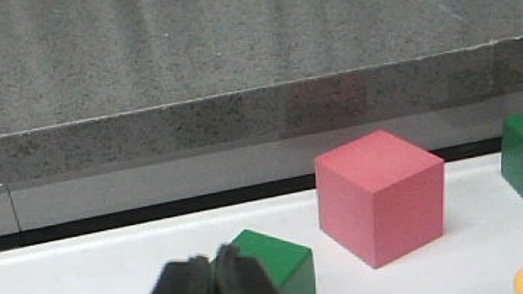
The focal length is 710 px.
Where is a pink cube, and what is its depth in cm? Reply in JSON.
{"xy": [379, 183], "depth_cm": 45.3}
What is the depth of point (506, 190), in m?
0.53
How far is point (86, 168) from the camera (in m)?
0.54
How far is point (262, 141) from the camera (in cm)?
54.3
